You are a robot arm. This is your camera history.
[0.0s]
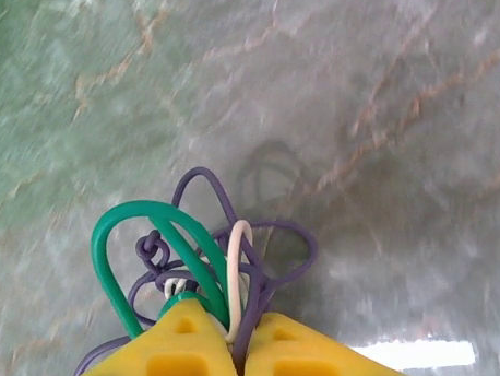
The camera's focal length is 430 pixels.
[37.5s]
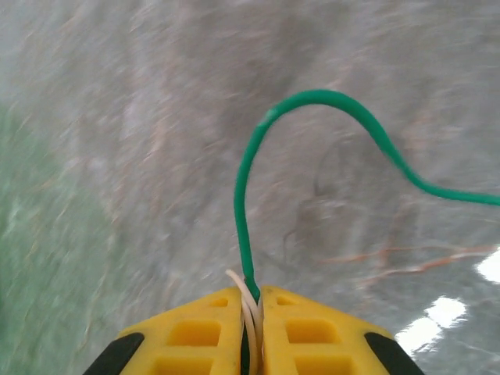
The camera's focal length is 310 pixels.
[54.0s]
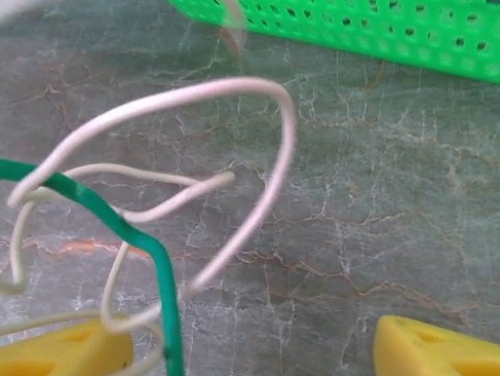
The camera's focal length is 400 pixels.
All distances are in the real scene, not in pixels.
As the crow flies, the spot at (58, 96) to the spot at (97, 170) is 0.067 m.
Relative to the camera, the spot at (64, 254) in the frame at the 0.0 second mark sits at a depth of 0.154 m.
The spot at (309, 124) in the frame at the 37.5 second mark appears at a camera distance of 0.140 m.
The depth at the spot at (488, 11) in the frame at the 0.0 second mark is 0.097 m.
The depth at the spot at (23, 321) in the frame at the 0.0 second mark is 0.168 m.
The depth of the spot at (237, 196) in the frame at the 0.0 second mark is 0.127 m.
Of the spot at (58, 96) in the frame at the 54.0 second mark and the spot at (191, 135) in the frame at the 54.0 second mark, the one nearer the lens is the spot at (191, 135) in the frame at the 54.0 second mark.
